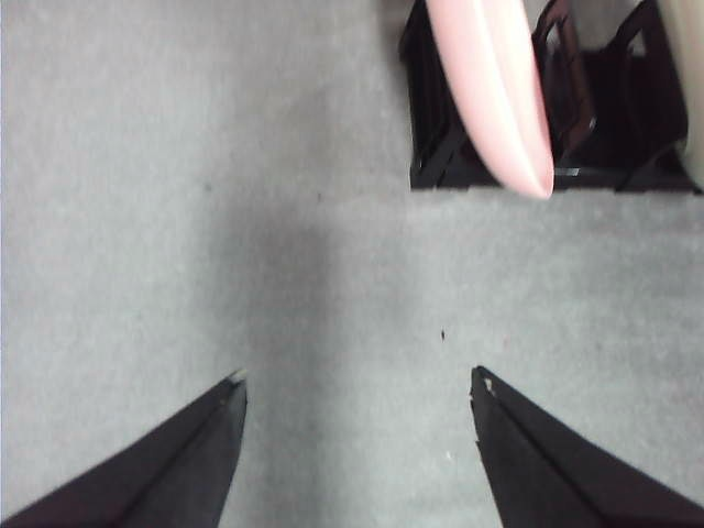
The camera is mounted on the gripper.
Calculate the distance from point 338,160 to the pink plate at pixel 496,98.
They're about 14 centimeters apart.

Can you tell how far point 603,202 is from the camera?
Looks like 38 centimeters.

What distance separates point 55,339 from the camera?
About 29 centimeters.

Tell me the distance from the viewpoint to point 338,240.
Around 33 centimeters.

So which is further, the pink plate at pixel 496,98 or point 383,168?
Point 383,168 is deeper.

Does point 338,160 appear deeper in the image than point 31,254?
yep

